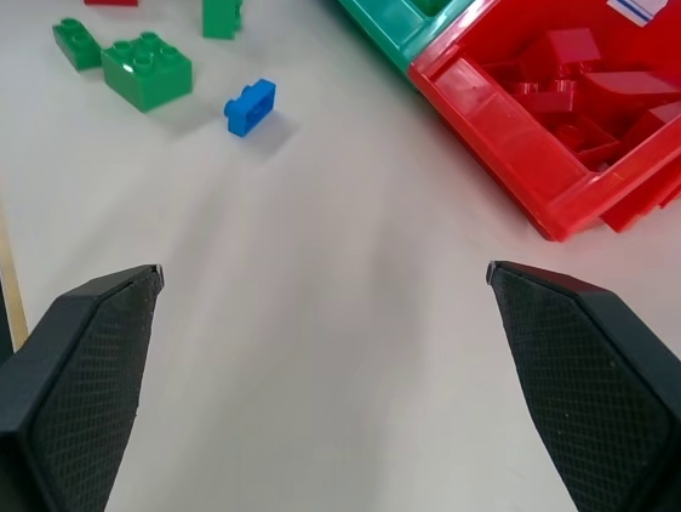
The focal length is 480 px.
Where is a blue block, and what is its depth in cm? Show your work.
Pixel: (249, 104)
Opposite edges: (228, 127), (273, 82)
Apparent size = √((273 − 228)² + (127 − 82)²) = 64 px
Physical size ≈ 3.3 cm
Depth = focal length × physical size / apparent size = 480 × 3.3 / 64 = 24.8 cm
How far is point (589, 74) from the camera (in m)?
0.243
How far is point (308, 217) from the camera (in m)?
0.210
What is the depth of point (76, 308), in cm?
7.3
